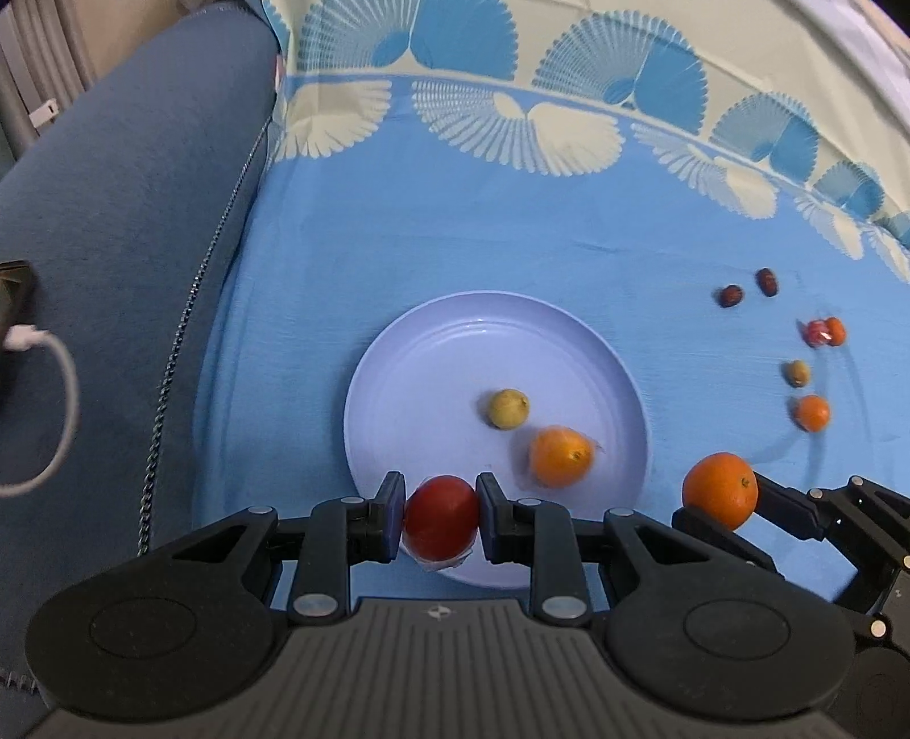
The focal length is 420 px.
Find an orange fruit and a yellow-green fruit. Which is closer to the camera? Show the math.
Orange fruit: at (722, 486), depth ≈ 14.9 cm
Yellow-green fruit: at (510, 406), depth ≈ 26.1 cm
Depths: 14.9 < 26.1
Answer: orange fruit
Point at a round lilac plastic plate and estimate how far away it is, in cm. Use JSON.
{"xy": [421, 388], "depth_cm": 27.8}
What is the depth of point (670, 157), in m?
0.459
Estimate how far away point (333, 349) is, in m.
0.292
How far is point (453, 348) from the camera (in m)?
0.292
